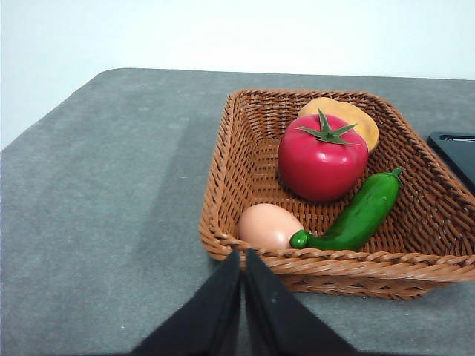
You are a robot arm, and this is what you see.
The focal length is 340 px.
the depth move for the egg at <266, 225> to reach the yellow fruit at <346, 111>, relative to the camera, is farther
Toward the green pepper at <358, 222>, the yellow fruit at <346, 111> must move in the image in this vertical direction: down.
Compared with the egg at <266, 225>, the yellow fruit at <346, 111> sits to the right in the photo.
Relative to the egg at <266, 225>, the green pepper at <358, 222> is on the right in the image.
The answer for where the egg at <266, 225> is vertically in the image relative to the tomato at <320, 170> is down.
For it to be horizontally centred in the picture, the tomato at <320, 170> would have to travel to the left.
